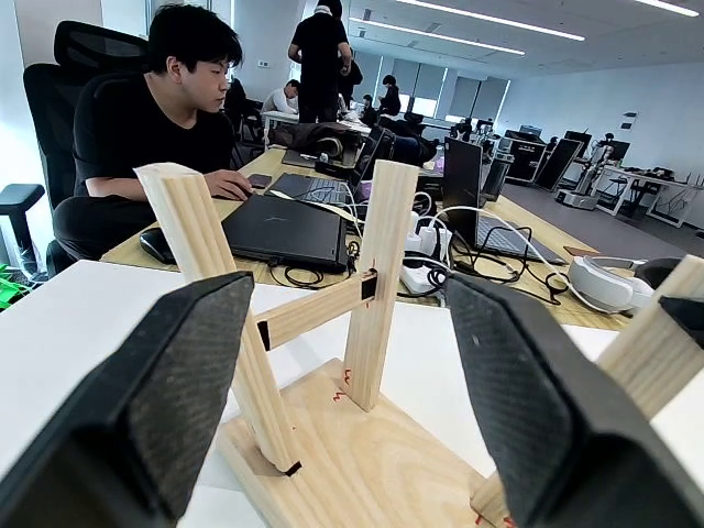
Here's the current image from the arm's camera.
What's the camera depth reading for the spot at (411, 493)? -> 0.232 meters
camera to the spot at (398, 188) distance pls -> 0.233 meters
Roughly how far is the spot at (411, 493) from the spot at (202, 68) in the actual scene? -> 1.049 meters
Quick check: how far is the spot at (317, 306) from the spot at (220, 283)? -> 0.141 meters
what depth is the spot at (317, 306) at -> 0.222 meters
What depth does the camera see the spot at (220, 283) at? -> 0.083 meters
